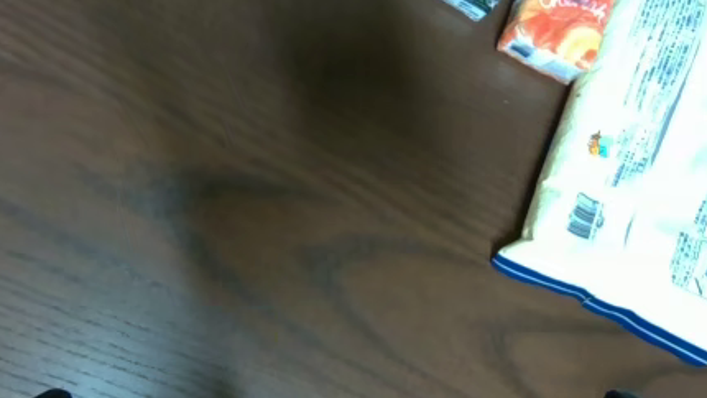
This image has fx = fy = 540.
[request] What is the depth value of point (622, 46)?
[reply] 319 millimeters
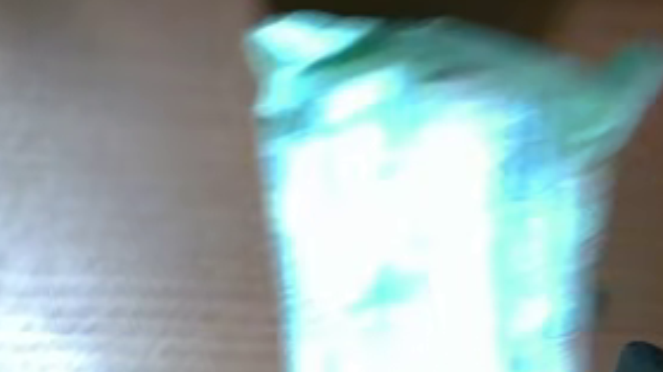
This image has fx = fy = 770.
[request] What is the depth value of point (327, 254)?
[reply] 158 millimeters
